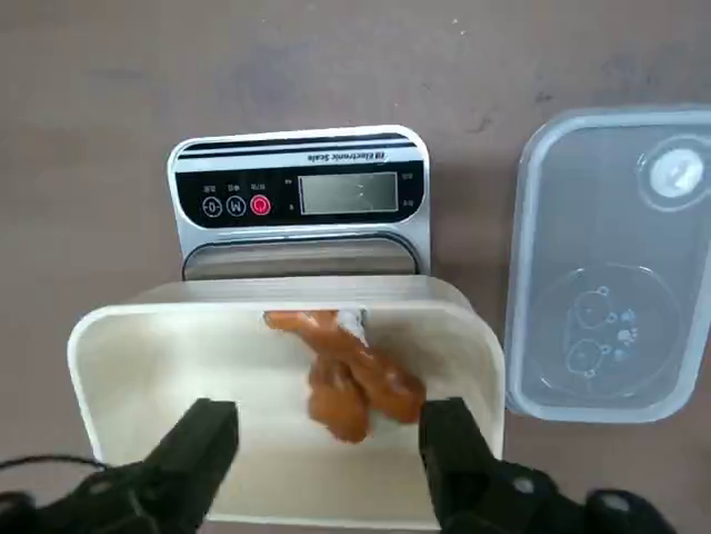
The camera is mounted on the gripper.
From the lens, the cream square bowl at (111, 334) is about 207 mm away.
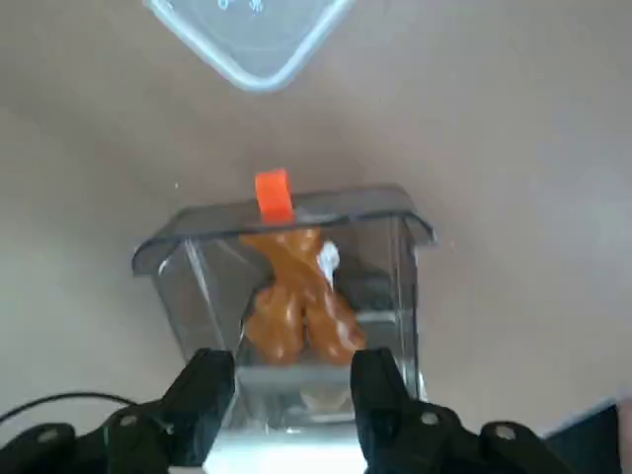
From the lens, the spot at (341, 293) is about 317 mm away.
